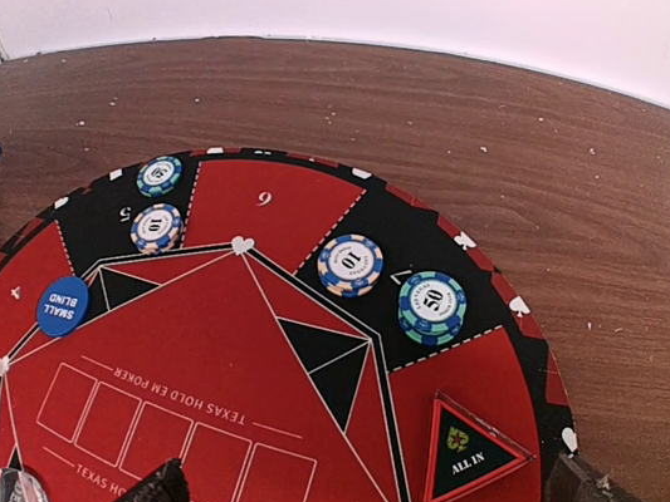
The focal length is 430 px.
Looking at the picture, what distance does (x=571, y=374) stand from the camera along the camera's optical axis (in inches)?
8.98

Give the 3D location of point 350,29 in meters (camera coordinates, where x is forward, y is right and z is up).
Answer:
(0.467, 0.015, 0.267)

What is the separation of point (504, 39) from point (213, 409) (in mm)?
472

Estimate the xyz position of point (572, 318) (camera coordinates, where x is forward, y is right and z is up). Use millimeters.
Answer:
(250, 157, -44)

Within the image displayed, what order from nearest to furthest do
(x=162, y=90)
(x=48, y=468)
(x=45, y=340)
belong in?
(x=48, y=468)
(x=45, y=340)
(x=162, y=90)

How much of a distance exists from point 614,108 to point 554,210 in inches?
8.07

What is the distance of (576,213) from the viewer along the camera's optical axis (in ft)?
0.984

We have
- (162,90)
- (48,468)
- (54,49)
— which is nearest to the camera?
(48,468)

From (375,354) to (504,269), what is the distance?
0.355 feet

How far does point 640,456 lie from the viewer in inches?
7.56

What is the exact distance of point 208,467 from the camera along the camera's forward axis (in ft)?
0.682

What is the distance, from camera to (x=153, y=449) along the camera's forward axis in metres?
0.213

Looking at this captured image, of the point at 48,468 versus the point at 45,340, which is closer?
the point at 48,468

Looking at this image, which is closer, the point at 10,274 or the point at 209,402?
the point at 209,402

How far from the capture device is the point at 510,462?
196 mm

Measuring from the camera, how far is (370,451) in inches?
8.29

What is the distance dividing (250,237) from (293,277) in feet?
0.151

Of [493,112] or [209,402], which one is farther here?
[493,112]

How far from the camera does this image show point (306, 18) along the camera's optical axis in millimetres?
467

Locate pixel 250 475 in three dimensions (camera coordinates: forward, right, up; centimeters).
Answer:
(20.5, -4.7, -12.0)

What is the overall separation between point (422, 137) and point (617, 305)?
209mm

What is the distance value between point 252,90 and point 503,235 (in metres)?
0.277

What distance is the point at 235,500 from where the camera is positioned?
197mm
